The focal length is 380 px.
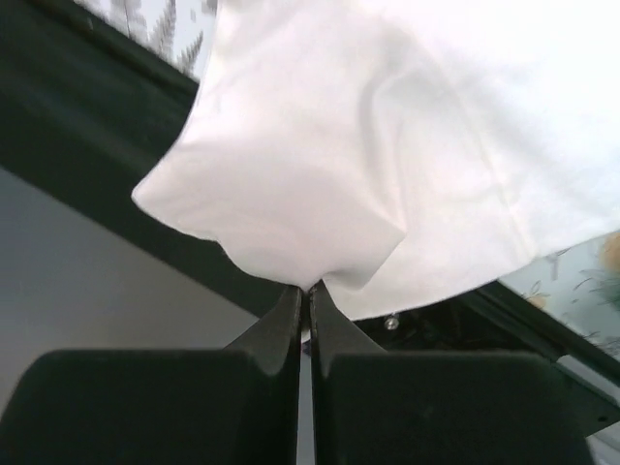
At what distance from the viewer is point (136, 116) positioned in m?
0.235

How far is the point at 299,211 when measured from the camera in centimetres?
21.0

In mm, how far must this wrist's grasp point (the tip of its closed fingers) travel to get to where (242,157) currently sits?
96

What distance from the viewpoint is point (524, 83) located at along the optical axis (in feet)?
0.618

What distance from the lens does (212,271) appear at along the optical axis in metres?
0.285

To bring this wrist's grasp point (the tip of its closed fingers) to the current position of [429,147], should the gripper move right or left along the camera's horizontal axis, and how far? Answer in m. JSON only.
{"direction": "right", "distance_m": 0.067}

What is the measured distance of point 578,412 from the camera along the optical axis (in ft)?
0.921

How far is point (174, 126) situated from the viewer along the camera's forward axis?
0.765ft

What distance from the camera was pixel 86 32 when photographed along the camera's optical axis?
0.215 m

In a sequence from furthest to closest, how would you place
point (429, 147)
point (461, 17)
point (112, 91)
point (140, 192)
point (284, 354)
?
point (140, 192) → point (112, 91) → point (429, 147) → point (461, 17) → point (284, 354)

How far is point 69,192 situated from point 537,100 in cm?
30.3

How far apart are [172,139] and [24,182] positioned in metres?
0.132

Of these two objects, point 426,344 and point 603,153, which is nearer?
point 603,153

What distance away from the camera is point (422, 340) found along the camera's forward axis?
27.9 centimetres

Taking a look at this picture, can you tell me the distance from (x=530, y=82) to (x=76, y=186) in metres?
0.291

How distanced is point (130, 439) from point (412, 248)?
0.688ft

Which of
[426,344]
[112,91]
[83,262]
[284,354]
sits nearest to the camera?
[284,354]

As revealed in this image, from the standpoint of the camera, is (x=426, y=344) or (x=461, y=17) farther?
(x=426, y=344)

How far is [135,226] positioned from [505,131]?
9.79 inches

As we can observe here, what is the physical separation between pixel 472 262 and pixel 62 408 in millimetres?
228

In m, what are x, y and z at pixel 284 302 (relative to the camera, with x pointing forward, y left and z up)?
(0.113, 0.008, -0.019)

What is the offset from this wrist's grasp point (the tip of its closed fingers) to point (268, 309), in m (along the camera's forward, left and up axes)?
(0.144, 0.031, -0.037)

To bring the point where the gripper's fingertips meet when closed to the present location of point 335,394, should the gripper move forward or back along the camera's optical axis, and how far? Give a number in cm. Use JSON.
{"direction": "back", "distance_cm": 11.6}

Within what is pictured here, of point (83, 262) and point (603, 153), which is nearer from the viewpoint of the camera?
point (603, 153)

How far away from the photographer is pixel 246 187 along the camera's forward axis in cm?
21.8

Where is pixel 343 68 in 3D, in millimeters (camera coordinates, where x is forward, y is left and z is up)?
(194, -17, 86)

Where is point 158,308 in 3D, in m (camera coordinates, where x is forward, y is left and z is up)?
(0.317, 0.127, -0.060)
